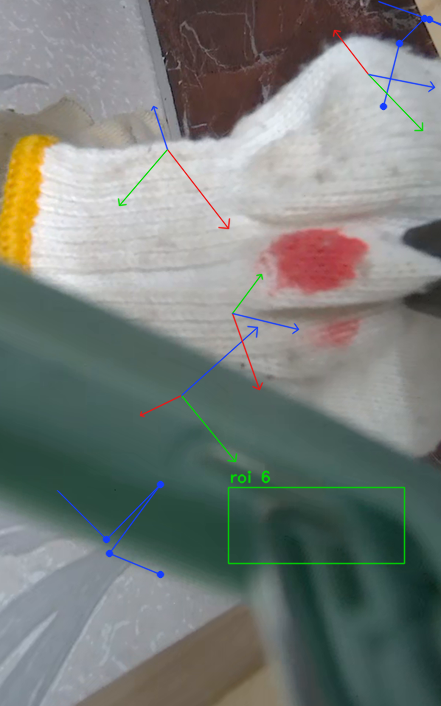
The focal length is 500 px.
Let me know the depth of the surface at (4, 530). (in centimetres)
38.8
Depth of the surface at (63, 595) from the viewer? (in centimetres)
41.2
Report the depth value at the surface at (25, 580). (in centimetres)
39.4
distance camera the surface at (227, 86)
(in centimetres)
46.4
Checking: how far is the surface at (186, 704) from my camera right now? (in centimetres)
9.7
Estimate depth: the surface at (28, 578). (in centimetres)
39.6
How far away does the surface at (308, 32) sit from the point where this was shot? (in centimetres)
39.9
